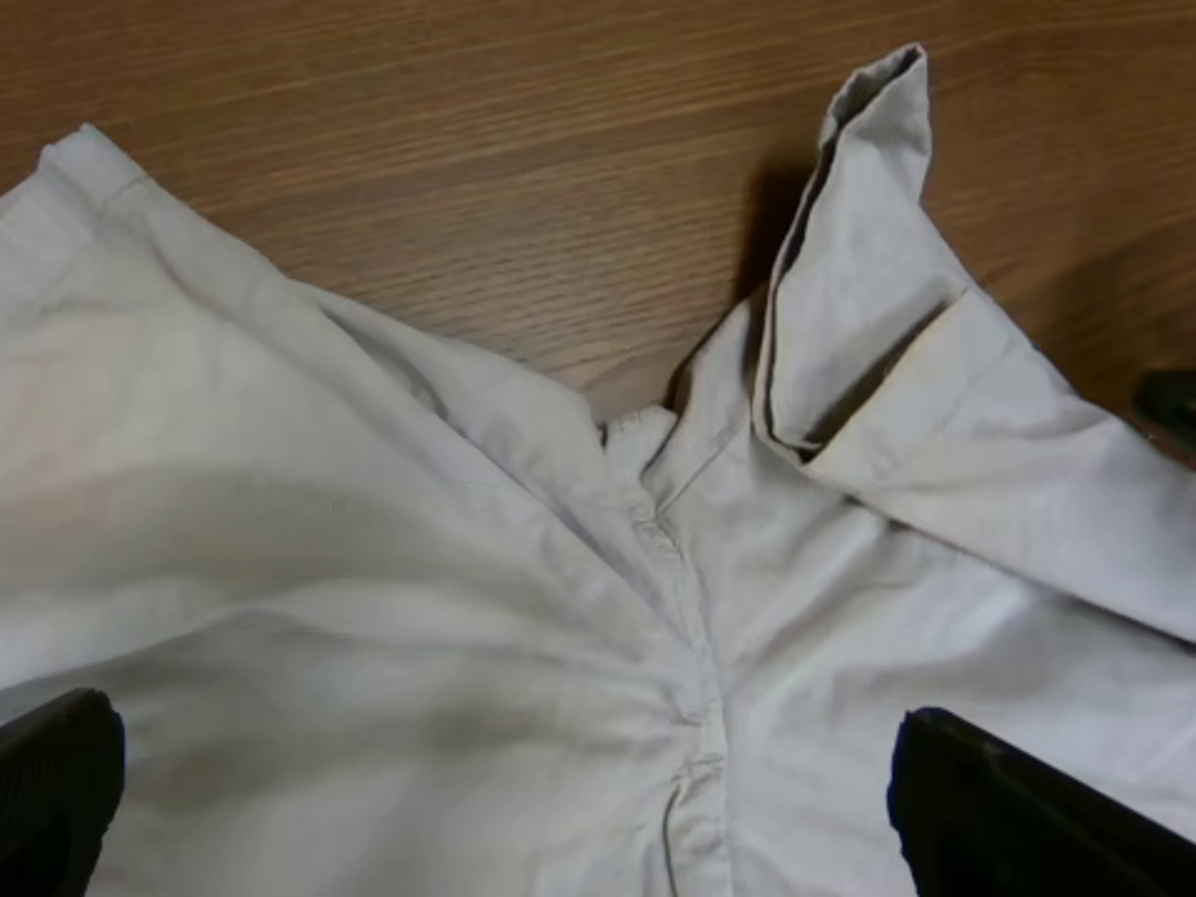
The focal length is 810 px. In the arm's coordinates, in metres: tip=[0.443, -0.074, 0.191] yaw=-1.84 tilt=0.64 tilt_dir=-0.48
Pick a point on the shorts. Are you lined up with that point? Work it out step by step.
Shorts: at (462, 574)
Where the gripper would land if lowered straight down: (427, 635)
Offset right in the picture ~ 0.013 m
Offset up in the picture ~ 0.021 m
Picture right, in the arm's axes = (cos(yaw), sin(yaw)) = (cos(-1.84), sin(-1.84)) = (-0.266, -0.964)
Picture up, in the arm's axes = (-sin(yaw), cos(yaw)) = (0.964, -0.266)
Move = offset right * picture right + offset up * picture up = 0.013 * (-0.266, -0.964) + 0.021 * (0.964, -0.266) = (0.017, -0.018) m
Goal = tip + move = (0.443, -0.074) + (0.017, -0.018) = (0.460, -0.092) m
Length of the move = sqrt(0.017**2 + (-0.018)**2) = 0.025 m
Lined up (within 0.02 m)? 0.025 >= 0.02, so no
